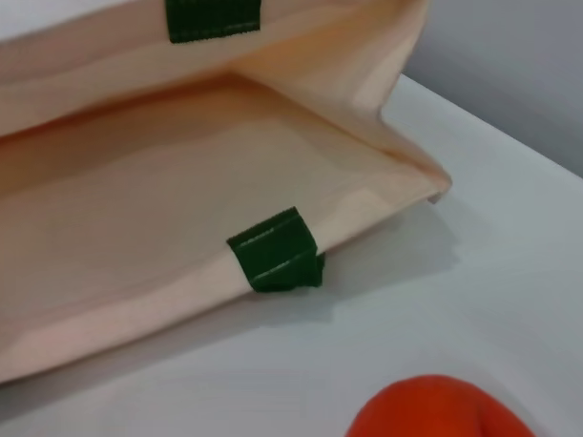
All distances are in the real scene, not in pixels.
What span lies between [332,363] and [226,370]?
0.050 metres

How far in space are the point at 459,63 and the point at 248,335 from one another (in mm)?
252

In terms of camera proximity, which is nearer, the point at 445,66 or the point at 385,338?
the point at 385,338

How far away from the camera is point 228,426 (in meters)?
0.253

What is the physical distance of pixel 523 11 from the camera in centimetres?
35.2

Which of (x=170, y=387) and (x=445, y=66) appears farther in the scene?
(x=445, y=66)

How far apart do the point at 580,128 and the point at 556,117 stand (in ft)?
0.054

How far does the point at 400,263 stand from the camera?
1.011 ft

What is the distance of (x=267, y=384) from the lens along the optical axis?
10.42 inches

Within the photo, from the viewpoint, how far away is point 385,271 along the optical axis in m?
0.305

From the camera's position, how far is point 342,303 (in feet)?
0.961

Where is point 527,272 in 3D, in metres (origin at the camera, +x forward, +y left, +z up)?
(0.300, -0.122, -0.028)

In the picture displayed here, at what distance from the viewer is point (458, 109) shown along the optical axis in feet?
1.294

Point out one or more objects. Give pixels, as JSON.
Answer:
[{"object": "bag", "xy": [176, 212]}, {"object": "orange", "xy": [433, 416]}]

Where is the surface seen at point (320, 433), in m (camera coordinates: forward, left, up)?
(0.247, -0.012, -0.092)

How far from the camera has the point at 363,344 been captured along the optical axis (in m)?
0.275

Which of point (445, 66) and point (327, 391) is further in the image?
point (445, 66)

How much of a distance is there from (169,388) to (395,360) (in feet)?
0.345
